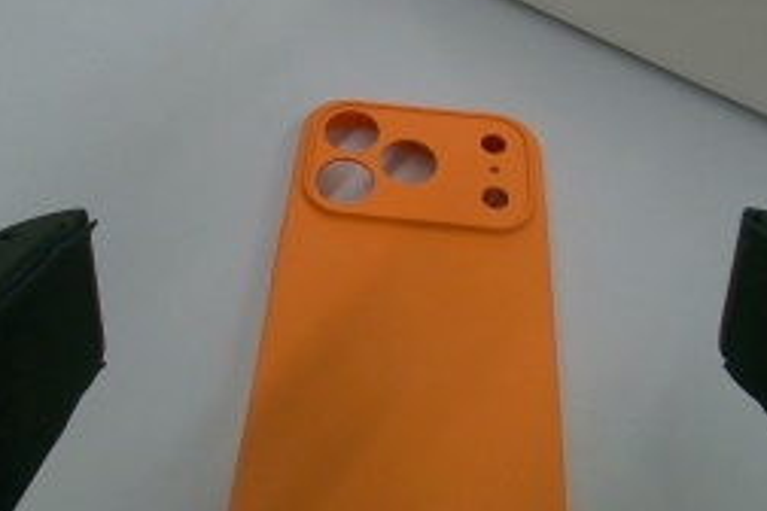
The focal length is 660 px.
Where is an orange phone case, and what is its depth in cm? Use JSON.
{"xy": [400, 463], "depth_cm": 15.1}
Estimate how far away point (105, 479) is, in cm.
15.8
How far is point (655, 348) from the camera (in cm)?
18.0
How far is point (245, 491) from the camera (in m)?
0.147
